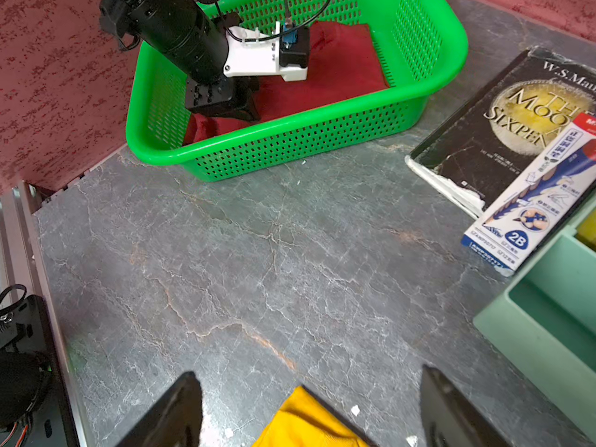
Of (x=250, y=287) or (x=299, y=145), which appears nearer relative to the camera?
(x=250, y=287)

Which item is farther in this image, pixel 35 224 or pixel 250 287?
pixel 35 224

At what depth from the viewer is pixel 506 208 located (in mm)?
283

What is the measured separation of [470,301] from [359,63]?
308 mm

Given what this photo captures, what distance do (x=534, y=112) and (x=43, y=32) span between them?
61.4cm

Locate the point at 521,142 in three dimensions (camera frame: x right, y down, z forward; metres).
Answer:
(0.239, -0.081, 0.326)

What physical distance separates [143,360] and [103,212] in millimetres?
211

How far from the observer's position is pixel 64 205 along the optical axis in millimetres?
466

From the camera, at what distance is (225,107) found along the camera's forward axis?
35.2 centimetres

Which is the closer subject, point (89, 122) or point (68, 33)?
point (68, 33)

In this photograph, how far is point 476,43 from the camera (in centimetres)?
42.4

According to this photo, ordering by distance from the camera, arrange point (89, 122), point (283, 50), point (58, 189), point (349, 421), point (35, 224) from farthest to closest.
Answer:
1. point (58, 189)
2. point (89, 122)
3. point (35, 224)
4. point (283, 50)
5. point (349, 421)

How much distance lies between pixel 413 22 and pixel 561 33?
206 mm

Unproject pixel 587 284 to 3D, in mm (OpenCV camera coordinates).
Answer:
(209, 41, 222)

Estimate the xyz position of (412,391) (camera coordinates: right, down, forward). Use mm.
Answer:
(98, 134, 272)

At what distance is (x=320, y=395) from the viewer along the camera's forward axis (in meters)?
0.287

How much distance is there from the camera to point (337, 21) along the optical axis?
444 mm

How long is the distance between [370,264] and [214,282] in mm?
174

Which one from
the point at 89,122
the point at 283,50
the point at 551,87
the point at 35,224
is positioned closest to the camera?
the point at 283,50

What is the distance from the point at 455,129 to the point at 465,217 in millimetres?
99

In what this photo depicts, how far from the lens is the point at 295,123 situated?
0.322m

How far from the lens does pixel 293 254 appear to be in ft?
1.152

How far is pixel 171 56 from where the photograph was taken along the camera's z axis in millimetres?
303
